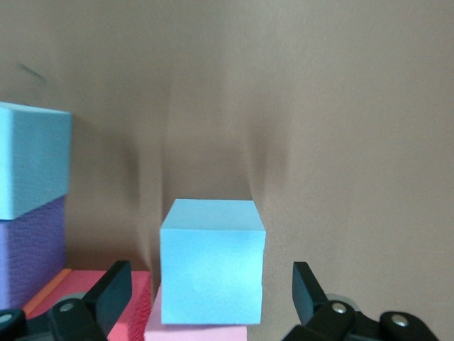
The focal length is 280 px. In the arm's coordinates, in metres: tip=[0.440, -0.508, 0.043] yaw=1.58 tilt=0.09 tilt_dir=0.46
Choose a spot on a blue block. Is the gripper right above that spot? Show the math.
Blue block: at (213, 241)
Going straight down, the gripper lands at: (212, 277)
Gap right in the picture ≈ 0.002 m
Gap up in the picture ≈ 0.027 m
Picture right, in the arm's axes = (cos(yaw), sin(yaw)) = (cos(1.58), sin(1.58)) = (-0.009, 1.000)
Picture up, in the arm's axes = (-sin(yaw), cos(yaw)) = (-1.000, -0.009)
Move = gap right × picture right + gap up × picture up = 0.002 × (-0.009, 1.000) + 0.027 × (-1.000, -0.009) = (-0.027, 0.002) m
New position = tip + move = (0.440, -0.508) + (-0.027, 0.002) = (0.413, -0.506) m
Length of the move = √((-0.027)² + 0.002²) = 0.027 m
Lined up (within 0.02 m)? 0.027 ≥ 0.02, so no
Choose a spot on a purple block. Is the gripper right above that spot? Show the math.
Purple block: at (32, 249)
Going straight down, the gripper lands at: (212, 277)
Gap right in the picture ≈ -0.113 m
Gap up in the picture ≈ 0.015 m
Picture right, in the arm's axes = (cos(yaw), sin(yaw)) = (cos(1.58), sin(1.58)) = (-0.009, 1.000)
Picture up, in the arm's axes = (-sin(yaw), cos(yaw)) = (-1.000, -0.009)
Move = gap right × picture right + gap up × picture up = -0.113 × (-0.009, 1.000) + 0.015 × (-1.000, -0.009) = (-0.014, -0.113) m
New position = tip + move = (0.440, -0.508) + (-0.014, -0.113) = (0.426, -0.621) m
Length of the move = √((-0.014)² + (-0.113)²) = 0.114 m
Lined up (within 0.02 m)? 0.114 ≥ 0.02, so no
